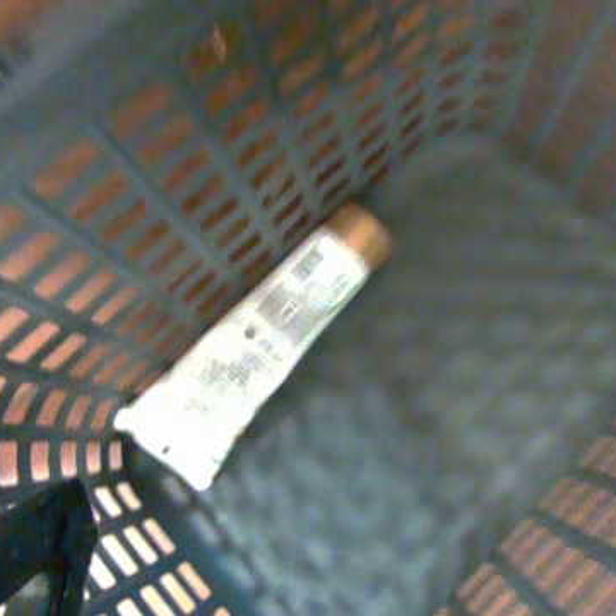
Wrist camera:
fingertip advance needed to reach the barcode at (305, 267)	27.3 cm
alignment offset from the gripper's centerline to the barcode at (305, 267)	left by 4.0 cm and down by 6.5 cm
